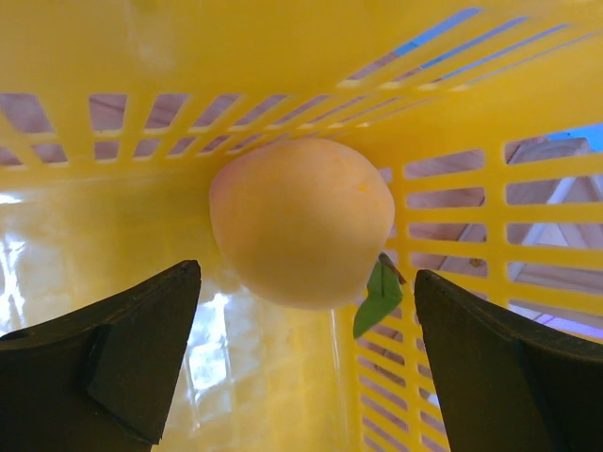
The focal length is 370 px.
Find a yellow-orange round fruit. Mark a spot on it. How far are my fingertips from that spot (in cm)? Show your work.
Where the fingertips would meet: at (305, 275), depth ≈ 14.9 cm
Yellow-orange round fruit: at (301, 222), depth ≈ 14.6 cm
Ahead = object depth - fingertip depth = 14.6 - 14.9 = -0.3 cm
Right of the fingertips ≈ -0.1 cm
Down from the fingertips ≈ -2.1 cm
Distance = sqrt(ahead^2 + right^2 + down^2) = sqrt((-0.3)^2 + (-0.1)^2 + (-2.1)^2) = 2.1 cm
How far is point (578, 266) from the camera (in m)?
0.119
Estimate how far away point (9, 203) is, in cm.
15.3
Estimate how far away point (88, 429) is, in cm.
7.7
